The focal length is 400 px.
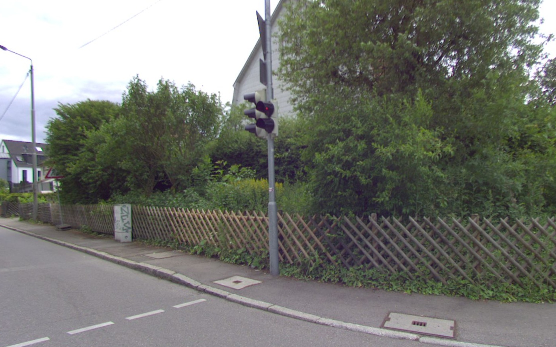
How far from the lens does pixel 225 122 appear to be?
15179 millimetres

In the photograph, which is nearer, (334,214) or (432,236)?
(432,236)

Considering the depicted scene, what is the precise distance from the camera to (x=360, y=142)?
634 cm

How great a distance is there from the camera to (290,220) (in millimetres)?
6974

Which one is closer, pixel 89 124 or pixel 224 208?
pixel 224 208

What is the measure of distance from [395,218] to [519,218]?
1.79 metres

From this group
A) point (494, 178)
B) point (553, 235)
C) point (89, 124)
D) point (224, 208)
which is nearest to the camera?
point (553, 235)

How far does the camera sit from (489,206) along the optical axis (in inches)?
260

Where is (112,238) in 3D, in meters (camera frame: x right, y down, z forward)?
(-5.49, 2.09, 13.40)

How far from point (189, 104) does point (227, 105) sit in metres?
3.15

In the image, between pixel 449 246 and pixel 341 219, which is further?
pixel 341 219

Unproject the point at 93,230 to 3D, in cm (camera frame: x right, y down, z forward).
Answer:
(-688, 205, 1506)

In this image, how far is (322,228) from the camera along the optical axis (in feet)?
24.1

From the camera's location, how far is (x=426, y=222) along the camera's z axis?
5701mm

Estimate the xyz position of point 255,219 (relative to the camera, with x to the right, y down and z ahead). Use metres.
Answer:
(-0.44, 0.87, 7.77)

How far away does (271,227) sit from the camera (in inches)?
327

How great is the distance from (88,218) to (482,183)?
547 inches

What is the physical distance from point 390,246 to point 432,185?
1.43 metres

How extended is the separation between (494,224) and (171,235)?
7415mm

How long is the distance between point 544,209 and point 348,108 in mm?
3592

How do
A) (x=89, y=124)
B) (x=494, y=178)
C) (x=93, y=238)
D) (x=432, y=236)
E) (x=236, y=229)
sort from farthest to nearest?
(x=89, y=124) → (x=93, y=238) → (x=236, y=229) → (x=494, y=178) → (x=432, y=236)

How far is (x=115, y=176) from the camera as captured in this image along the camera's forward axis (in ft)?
50.0

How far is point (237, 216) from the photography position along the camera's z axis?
8.21 metres
